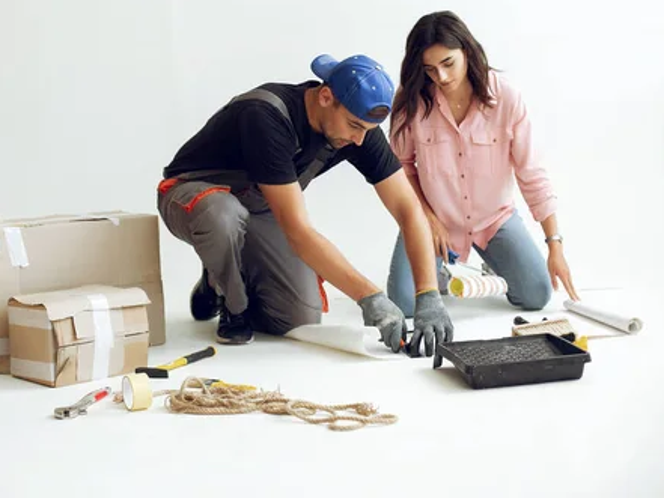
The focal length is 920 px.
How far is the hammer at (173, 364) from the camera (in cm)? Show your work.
Edges: (137, 373), (216, 349)
True span across the line of sight: about 24.1 cm
Span in the image = sqrt((216 - 137)^2 + (373 - 349)^2) = 83 px
Depth = focal length * true span / span in the image = 920 * 24.1 / 83 = 267.1 cm
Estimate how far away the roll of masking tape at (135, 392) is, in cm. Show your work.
Edges: (135, 372), (135, 411)
True span across the line of sight: about 9.7 cm
Span in the image = 411 - 372 = 39 px
Depth = focal length * true span / span in the image = 920 * 9.7 / 39 = 228.8 cm
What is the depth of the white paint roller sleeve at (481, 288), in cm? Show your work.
Edges: (447, 287), (506, 286)
True span across the line of sight: about 21.9 cm
Span in the image = sqrt((506 - 447)^2 + (287 - 286)^2) = 59 px
Depth = focal length * true span / span in the image = 920 * 21.9 / 59 = 341.5 cm
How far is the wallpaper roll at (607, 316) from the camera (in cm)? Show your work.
Edges: (564, 306), (642, 328)
True span across the line of sight: about 27.5 cm
Span in the image = sqrt((642 - 564)^2 + (328 - 306)^2) = 81 px
Depth = focal length * true span / span in the image = 920 * 27.5 / 81 = 312.3 cm
